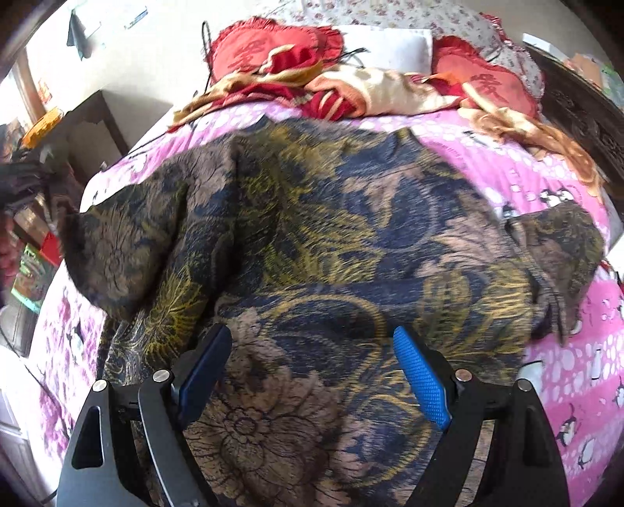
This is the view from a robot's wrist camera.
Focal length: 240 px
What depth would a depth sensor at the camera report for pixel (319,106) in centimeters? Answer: 24.5
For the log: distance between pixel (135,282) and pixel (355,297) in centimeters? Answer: 18.0
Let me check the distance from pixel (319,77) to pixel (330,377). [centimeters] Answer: 34.1
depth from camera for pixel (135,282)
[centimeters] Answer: 16.6
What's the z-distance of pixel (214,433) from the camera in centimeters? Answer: 12.7
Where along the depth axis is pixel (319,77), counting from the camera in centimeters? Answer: 25.3
